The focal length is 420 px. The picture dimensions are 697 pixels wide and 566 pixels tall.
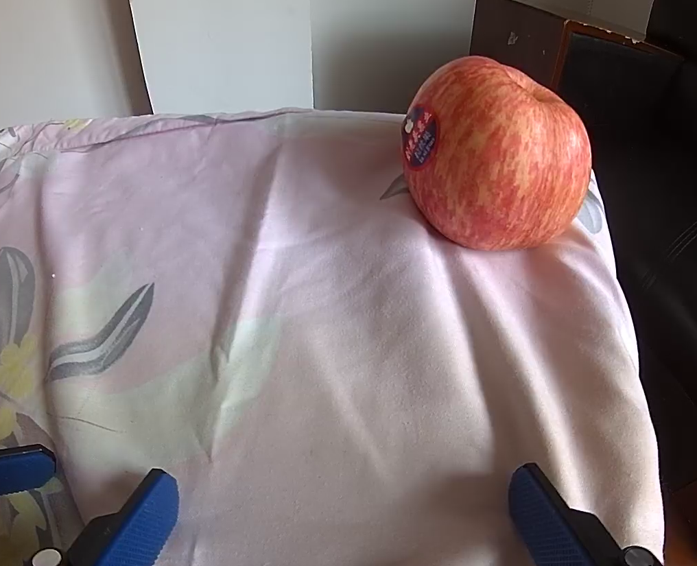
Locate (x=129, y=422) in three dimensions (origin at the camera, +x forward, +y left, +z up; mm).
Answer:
(121, 74, -44)

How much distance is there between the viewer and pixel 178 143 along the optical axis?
228mm

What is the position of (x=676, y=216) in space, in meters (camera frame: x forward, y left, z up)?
(0.472, -0.472, 0.119)

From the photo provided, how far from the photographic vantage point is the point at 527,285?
0.161m

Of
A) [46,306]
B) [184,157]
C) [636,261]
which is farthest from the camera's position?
[636,261]

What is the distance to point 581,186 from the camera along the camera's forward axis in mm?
146

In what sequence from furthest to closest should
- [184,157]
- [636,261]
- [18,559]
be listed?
1. [636,261]
2. [184,157]
3. [18,559]

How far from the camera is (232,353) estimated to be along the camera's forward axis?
14.1 centimetres

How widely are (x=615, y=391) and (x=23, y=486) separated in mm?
200

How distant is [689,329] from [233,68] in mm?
740

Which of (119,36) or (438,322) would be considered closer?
(438,322)

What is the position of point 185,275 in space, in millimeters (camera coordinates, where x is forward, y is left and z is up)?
(168, 68, 5)

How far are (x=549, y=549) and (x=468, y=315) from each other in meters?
0.089

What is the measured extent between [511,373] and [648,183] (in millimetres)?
611

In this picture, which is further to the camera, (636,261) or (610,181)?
(610,181)

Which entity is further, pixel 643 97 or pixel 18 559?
pixel 643 97

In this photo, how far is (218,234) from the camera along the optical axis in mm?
184

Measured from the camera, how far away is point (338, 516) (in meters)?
0.103

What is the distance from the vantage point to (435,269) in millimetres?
161

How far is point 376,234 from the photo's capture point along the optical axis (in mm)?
175

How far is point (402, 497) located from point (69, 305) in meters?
0.153

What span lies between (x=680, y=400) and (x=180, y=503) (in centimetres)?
55.6

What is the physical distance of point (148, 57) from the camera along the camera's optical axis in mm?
527
